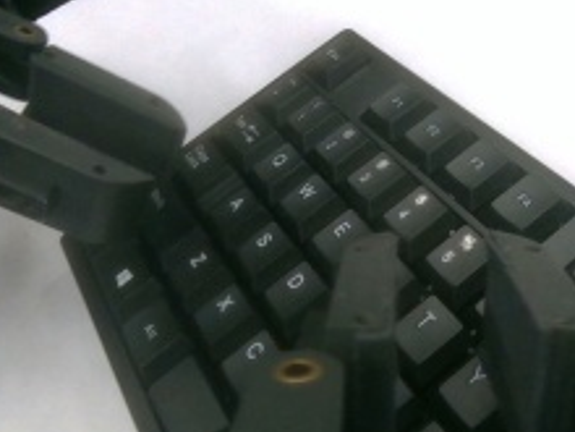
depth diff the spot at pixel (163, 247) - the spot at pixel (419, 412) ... 6.2 cm
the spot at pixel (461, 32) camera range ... 22.0 cm
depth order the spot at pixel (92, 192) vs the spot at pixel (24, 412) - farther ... the spot at pixel (24, 412)
